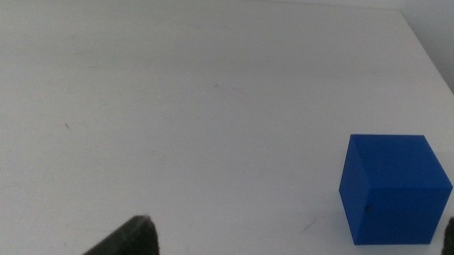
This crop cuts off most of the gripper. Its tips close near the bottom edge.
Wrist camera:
Input: Still short of the blue cube after the jaws advance 2 inches straight ahead? Write 1 for yes and 0 for no.
Output: 1
Input: Give the horizontal offset in the image from the fingertips to the blue cube. I need it in inches. Digits only. Count right as positive.
Output: 2.4
